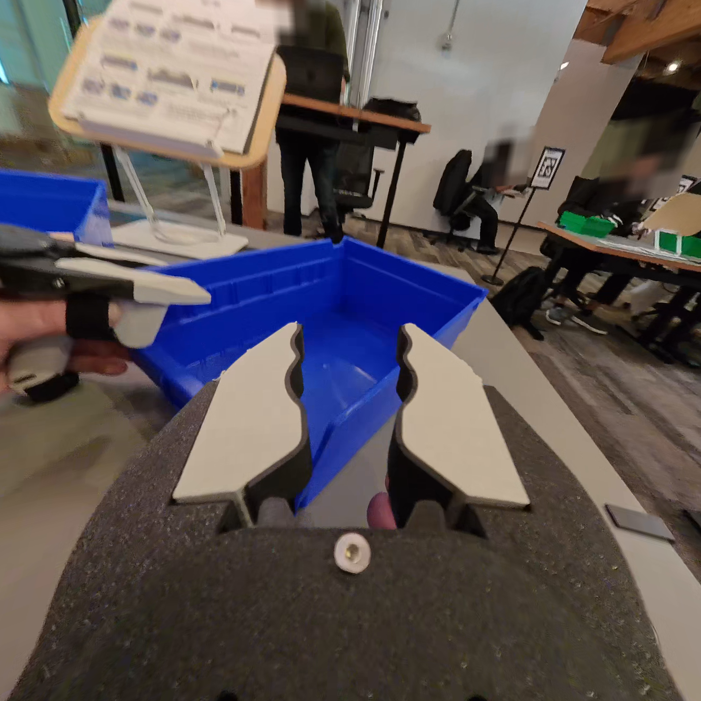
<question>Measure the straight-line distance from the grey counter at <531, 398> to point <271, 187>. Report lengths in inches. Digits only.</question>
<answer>171</answer>
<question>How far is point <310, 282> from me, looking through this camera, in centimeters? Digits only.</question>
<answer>39</answer>
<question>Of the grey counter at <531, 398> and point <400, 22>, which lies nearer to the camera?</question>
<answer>grey counter at <531, 398></answer>
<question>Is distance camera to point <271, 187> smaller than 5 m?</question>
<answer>yes</answer>
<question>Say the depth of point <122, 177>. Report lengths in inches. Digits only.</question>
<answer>156</answer>
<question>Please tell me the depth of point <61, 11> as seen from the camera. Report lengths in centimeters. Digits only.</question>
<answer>430</answer>
